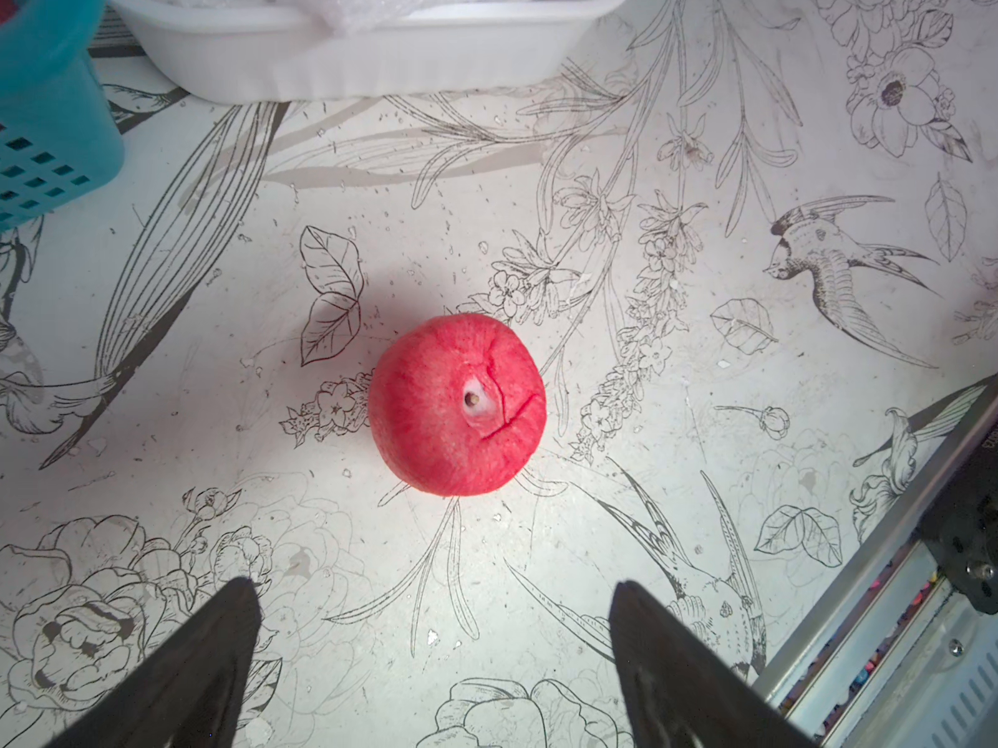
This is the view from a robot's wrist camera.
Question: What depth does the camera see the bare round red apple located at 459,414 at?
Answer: ~15.2 centimetres

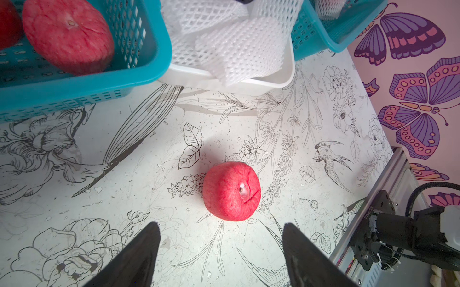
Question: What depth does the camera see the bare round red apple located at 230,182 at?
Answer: ~18.4 centimetres

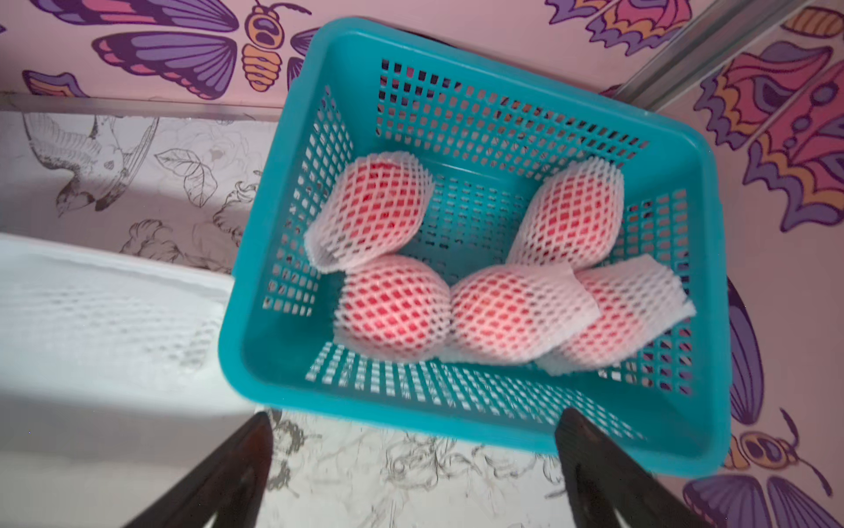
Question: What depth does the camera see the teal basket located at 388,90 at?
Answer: ~26.2 centimetres

